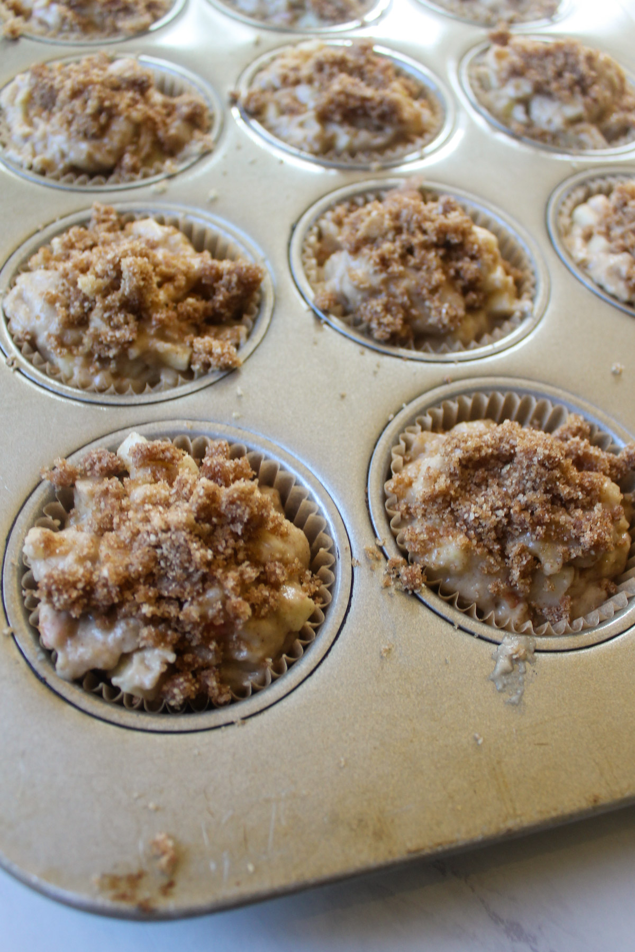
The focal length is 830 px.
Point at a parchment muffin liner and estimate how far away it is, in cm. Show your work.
Position in the image: (293, 513)
Opposite edges: (45, 653), (325, 528)
Size in the image = √((325 − 45)² + (653 − 528)²) = 307 px
Actual size ≈ 6.3 cm
Depth = focal length × actual size ÷ size in the image = 830 × 6.3 ÷ 307 = 17.0 cm
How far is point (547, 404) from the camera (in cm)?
20.0
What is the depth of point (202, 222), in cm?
21.7
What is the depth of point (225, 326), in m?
0.203
